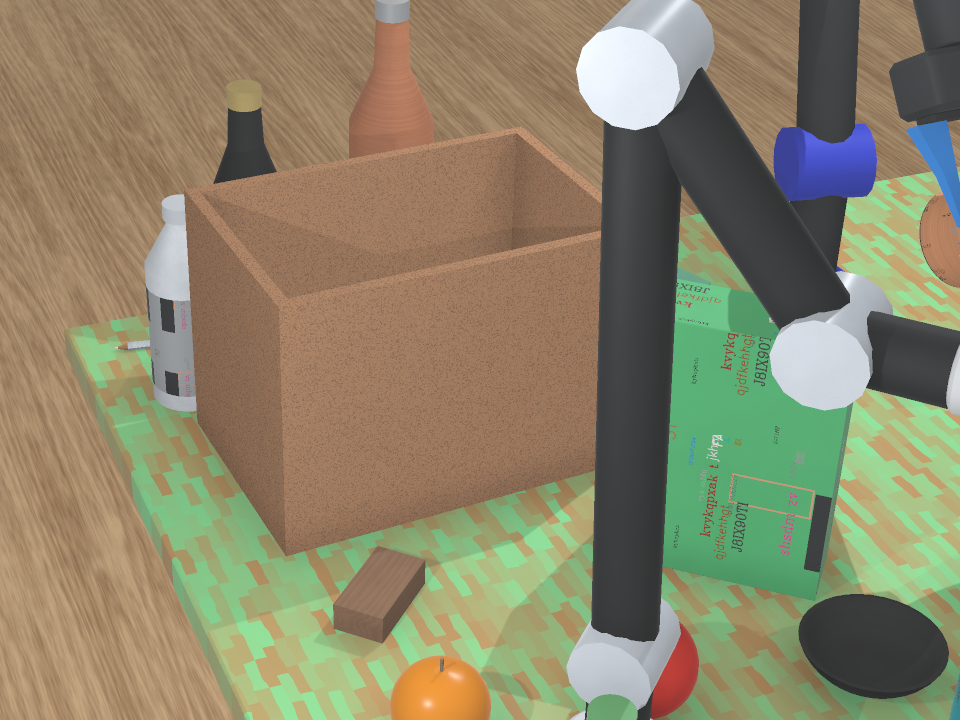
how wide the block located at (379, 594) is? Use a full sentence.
The block located at (379, 594) is approximately 0.05 m in width.
